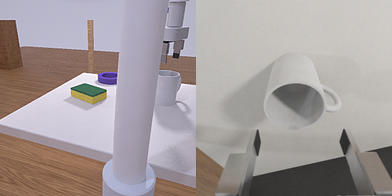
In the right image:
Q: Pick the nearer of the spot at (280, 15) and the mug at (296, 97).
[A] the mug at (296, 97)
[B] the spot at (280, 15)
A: B
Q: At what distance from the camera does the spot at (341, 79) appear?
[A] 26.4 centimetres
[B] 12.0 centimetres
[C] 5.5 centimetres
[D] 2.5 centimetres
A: A
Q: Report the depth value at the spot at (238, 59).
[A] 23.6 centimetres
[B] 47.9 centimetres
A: A
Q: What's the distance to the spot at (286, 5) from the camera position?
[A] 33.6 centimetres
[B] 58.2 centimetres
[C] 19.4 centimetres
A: C
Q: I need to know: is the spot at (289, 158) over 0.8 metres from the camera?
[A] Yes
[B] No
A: B
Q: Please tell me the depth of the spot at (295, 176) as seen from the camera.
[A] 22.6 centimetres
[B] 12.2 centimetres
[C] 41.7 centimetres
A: C
